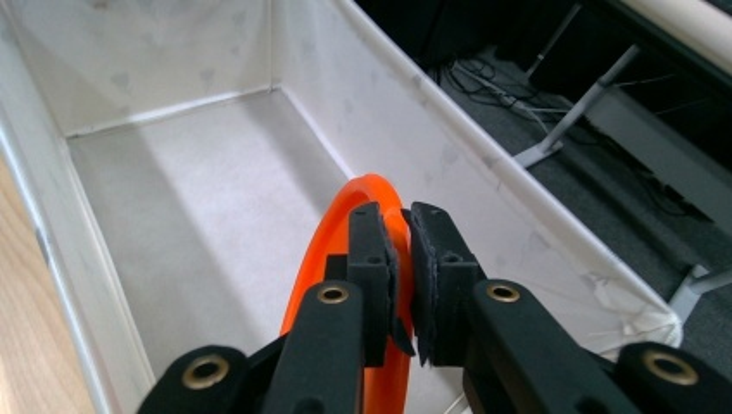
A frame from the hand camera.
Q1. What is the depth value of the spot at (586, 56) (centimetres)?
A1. 171.9 centimetres

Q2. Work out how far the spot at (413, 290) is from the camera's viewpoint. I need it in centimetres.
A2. 9.4 centimetres

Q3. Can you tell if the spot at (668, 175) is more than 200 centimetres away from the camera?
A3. no

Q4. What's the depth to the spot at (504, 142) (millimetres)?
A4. 1701 millimetres

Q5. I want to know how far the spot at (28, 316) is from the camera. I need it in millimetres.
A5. 308 millimetres

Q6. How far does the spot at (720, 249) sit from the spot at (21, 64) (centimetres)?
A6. 227.2 centimetres

